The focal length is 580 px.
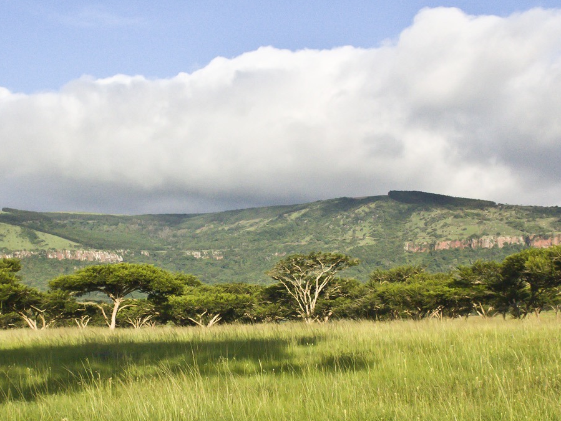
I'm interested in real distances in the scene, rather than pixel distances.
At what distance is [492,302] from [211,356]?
48.1m

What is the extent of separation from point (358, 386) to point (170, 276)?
4457 centimetres

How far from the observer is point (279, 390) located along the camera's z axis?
636 centimetres

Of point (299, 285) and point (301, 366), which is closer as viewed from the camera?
point (301, 366)

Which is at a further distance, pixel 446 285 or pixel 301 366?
pixel 446 285

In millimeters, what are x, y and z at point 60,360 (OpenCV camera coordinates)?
(-3794, 2575, 9824)

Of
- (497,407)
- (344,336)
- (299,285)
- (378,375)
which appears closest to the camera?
(497,407)

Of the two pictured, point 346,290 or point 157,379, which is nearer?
point 157,379

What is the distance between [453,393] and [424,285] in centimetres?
4790

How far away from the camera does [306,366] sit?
7944mm

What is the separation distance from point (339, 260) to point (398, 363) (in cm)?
3901

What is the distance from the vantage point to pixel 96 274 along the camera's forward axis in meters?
43.1

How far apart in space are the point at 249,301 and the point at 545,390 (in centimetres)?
5287

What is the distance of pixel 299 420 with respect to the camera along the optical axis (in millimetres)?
5055

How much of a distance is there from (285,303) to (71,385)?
5202 cm

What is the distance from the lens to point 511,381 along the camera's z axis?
6.18 meters

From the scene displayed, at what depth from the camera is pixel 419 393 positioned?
6.02 metres

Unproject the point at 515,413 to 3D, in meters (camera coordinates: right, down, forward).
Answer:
(1.90, 1.66, 4.88)

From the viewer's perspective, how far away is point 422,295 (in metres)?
49.7

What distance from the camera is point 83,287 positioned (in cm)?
4522

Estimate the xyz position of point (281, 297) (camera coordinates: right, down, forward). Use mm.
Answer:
(13, 8898, 59859)

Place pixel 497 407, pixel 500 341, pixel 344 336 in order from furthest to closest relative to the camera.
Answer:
pixel 344 336
pixel 500 341
pixel 497 407

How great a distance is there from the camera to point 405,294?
50.1 metres
